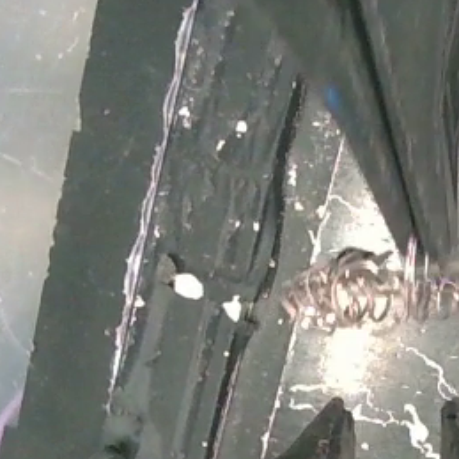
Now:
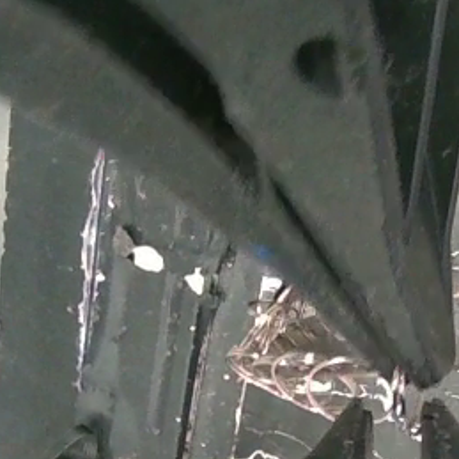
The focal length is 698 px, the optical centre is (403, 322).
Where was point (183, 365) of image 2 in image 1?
[213, 391]
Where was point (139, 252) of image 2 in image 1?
[180, 279]
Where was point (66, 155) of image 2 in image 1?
[119, 186]
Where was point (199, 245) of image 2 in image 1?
[239, 274]
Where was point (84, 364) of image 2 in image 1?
[115, 386]
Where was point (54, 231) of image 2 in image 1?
[99, 257]
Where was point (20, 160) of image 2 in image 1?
[73, 189]
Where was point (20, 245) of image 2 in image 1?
[64, 270]
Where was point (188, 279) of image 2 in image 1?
[226, 306]
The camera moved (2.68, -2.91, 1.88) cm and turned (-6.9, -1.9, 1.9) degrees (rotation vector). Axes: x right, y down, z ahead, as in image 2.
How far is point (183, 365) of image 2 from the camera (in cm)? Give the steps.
Match in image 1: (213, 391)
Lens distortion: small
With the camera's turn undone = (213, 391) rotated by (6.9, 1.9, -1.9) degrees = (240, 312)
Disparity in x = 240 - 183 = 57 px
Pixels from centre = 240 - 403 = -163 px
Depth = (focal length · move right - pixels from centre · move ahead) / disparity = (698 · 2.68 - (-163) · 1.88) / 57 = (1870.64 - (-306.44)) / 57 = 2177.08 / 57 = 38.2 cm
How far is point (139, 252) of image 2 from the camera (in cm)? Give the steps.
Match in image 1: (180, 279)
Lens distortion: small
With the camera's turn undone = (180, 279) rotated by (6.9, 1.9, -1.9) degrees = (200, 202)
Disparity in x = 200 - 139 = 61 px
Pixels from centre = 200 - 403 = -203 px
Depth = (focal length · move right - pixels from centre · move ahead) / disparity = (698 · 2.68 - (-203) · 1.88) / 61 = (1870.64 - (-381.64)) / 61 = 2252.28 / 61 = 36.9 cm
